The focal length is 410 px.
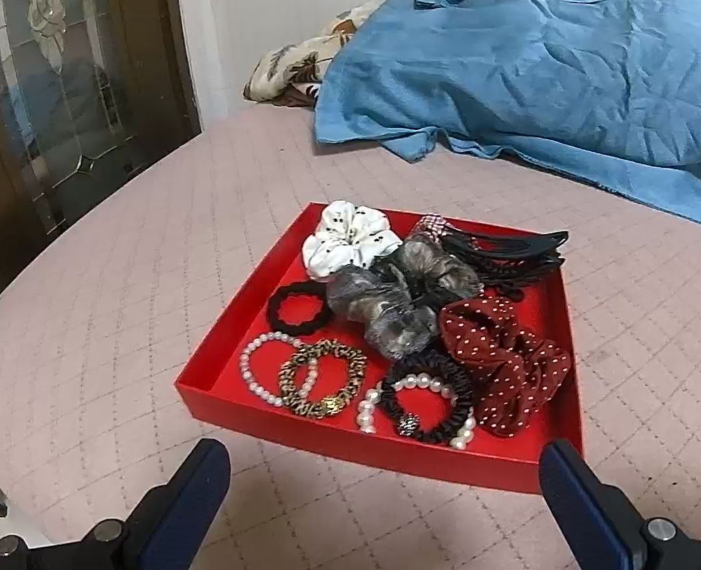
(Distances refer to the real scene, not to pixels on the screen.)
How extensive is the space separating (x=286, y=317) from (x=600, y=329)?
25.4 cm

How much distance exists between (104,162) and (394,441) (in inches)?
40.91

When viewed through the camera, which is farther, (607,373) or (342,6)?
(342,6)

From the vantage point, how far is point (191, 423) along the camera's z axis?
24.1 cm

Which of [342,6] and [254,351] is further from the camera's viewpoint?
[342,6]

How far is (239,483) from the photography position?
0.21 m

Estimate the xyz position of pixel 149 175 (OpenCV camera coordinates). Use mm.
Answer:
(-350, -196, 635)

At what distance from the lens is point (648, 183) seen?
0.47m

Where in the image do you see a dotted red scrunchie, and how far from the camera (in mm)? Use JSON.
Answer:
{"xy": [500, 373], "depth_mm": 219}

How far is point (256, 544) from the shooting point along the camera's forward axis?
0.595ft

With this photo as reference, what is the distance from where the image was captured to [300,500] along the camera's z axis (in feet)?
0.66

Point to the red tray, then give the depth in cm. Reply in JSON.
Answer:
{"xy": [230, 349], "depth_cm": 28.1}

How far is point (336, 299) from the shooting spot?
0.25 m

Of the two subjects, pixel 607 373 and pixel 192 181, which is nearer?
pixel 607 373

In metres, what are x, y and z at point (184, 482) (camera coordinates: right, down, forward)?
(-0.040, 0.045, 0.082)

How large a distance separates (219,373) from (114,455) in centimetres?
9.7

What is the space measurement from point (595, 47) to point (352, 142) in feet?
1.38

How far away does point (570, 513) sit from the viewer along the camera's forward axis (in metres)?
0.08

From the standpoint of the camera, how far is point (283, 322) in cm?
30.0
